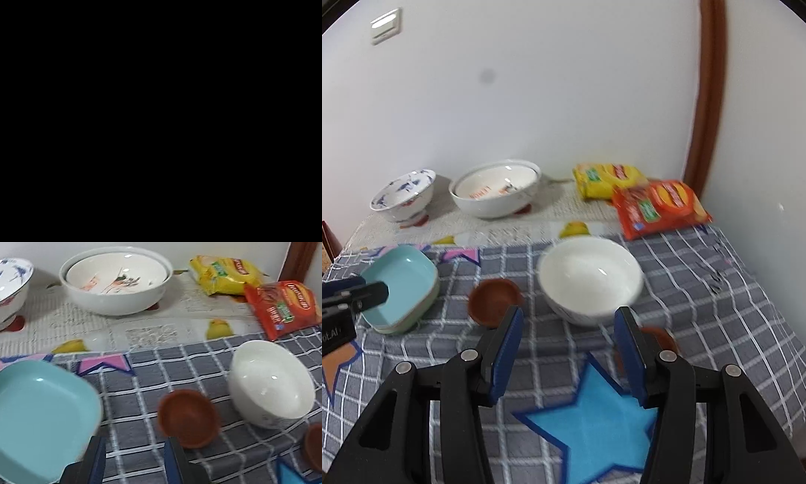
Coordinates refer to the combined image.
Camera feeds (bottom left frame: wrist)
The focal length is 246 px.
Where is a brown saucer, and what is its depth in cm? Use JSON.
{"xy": [188, 418], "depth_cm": 28.2}
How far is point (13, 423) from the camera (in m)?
0.259
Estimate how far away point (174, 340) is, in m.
0.374
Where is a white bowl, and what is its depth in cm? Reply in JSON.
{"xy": [272, 384], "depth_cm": 30.4}
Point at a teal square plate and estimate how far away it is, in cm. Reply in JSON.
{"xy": [33, 422], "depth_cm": 26.4}
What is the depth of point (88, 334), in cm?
37.5
